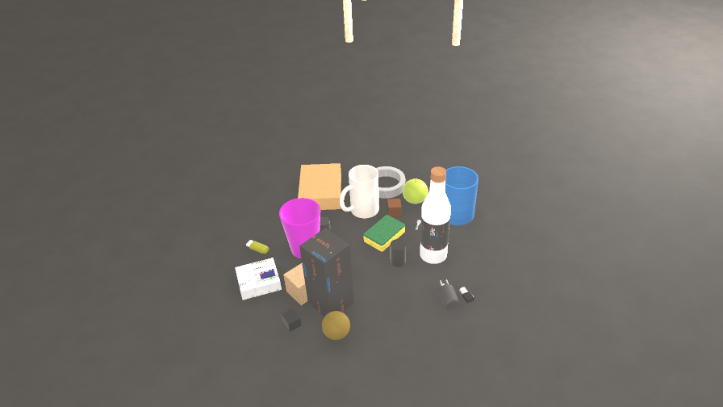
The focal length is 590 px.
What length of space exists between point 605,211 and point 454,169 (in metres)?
0.374

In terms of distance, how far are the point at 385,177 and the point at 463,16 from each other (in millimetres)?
1022

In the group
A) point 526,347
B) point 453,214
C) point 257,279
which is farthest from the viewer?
point 453,214

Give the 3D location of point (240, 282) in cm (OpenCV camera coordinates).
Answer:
(-25.2, 16.3, 121.8)

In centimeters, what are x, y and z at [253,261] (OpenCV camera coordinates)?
(-23.9, 12.8, 130.1)

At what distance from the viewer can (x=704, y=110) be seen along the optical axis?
168.9 cm

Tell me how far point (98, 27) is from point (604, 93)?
186.6 cm

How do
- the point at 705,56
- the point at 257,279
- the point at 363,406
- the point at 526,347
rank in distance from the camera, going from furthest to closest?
the point at 705,56, the point at 257,279, the point at 526,347, the point at 363,406

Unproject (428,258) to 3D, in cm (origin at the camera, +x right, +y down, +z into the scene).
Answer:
(14.4, 12.0, 127.0)

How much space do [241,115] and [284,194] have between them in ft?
1.350

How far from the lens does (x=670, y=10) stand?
220.8 centimetres

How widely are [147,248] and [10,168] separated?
1.857ft

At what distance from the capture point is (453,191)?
51.28 inches

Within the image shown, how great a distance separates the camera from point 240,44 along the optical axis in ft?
6.956

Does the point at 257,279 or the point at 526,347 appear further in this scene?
the point at 257,279

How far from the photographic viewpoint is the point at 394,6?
2.331m

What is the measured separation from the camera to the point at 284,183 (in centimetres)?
150.4

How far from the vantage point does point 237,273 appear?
4.060ft

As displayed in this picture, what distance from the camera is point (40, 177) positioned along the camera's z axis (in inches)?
61.55

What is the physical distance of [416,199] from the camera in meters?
1.395

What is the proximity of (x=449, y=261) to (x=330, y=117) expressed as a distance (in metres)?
0.656

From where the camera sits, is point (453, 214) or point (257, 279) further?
point (453, 214)

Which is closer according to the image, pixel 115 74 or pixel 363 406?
pixel 363 406
